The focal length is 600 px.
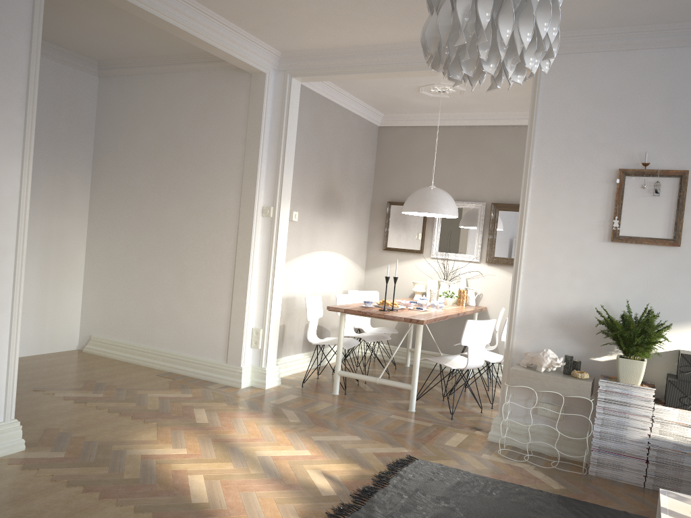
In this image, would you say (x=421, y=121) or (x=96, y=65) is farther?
(x=421, y=121)

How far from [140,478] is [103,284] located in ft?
10.4

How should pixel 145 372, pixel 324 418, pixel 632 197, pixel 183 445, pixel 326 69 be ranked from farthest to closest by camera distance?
1. pixel 145 372
2. pixel 326 69
3. pixel 324 418
4. pixel 632 197
5. pixel 183 445

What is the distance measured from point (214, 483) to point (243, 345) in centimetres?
204

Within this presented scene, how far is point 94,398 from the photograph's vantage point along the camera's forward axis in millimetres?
4295

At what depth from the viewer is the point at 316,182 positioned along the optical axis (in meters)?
5.80

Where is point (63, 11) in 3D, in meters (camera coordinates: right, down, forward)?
(-2.08, -1.89, 4.41)

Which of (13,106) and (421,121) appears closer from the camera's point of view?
(13,106)

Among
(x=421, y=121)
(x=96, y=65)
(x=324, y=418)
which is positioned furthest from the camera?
(x=421, y=121)

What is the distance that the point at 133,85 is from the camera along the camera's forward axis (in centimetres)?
560

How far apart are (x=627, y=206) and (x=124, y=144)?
4.36 metres

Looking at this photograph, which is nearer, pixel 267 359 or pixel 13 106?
pixel 13 106

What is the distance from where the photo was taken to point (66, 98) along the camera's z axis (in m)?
5.52

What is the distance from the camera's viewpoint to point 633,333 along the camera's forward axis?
3.56 meters

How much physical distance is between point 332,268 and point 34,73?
11.9ft

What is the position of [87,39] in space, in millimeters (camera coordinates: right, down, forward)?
(-2166, -1923, 5022)

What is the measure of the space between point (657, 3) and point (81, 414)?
4309mm

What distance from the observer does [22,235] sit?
3.14 meters

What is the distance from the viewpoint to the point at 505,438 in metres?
3.94

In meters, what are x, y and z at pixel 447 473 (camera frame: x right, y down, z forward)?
(0.59, 1.19, 3.46)

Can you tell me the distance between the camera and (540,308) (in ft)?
13.3

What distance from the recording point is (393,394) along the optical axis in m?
5.23

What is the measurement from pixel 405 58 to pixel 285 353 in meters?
2.81
